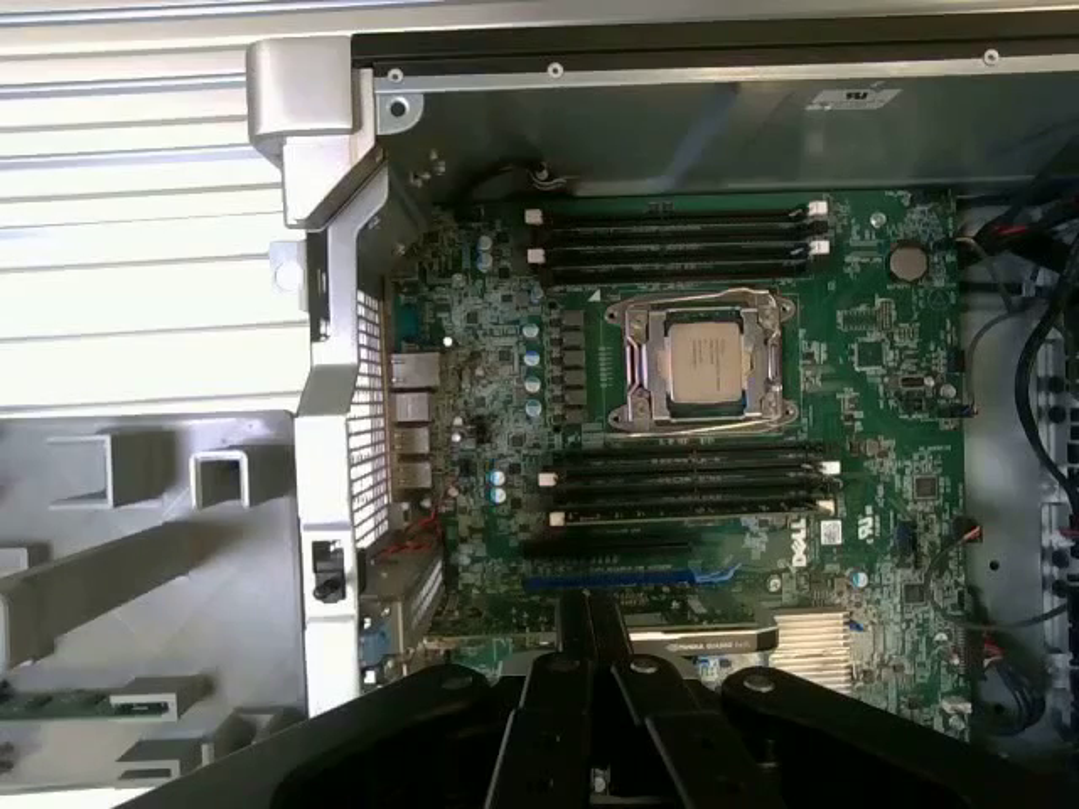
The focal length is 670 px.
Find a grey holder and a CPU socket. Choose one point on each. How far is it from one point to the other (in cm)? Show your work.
Grey holder: at (108, 474), depth ≈ 33.3 cm
CPU socket: at (705, 359), depth ≈ 35.1 cm
Gap across the image ≈ 31.2 cm
Depth gap = 35.1 - 33.3 = 1.8 cm
Total distance = √(gap across the image² + depth gap²) = √(31.2² + 1.8²) = 31.3 cm
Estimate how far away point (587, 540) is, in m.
0.358
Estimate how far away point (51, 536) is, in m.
0.370
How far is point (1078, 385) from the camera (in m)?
0.338
